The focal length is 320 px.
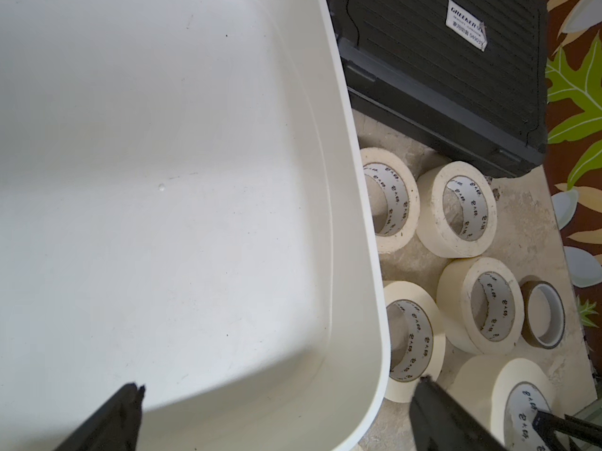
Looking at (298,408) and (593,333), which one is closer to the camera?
(298,408)

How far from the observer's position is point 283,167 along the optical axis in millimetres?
355

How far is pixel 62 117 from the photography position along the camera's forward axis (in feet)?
0.88

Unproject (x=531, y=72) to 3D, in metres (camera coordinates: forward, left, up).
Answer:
(0.457, -0.317, 0.199)

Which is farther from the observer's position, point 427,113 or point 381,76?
point 427,113

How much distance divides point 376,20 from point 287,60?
0.10 meters

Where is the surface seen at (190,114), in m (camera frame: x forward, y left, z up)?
(0.319, 0.114, 0.107)

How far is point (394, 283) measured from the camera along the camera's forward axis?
14.40 inches

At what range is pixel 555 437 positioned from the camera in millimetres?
291

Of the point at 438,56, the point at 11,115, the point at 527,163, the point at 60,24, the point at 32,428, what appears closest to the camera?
the point at 32,428

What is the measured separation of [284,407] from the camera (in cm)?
29.8

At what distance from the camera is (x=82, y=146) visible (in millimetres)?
273

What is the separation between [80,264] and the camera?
0.26 meters

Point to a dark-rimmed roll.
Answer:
[544, 306]

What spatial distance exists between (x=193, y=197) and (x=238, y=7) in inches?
8.41

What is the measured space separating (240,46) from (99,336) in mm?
310

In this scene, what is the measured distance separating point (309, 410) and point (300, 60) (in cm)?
32.2

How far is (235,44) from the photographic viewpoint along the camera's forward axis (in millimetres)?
351
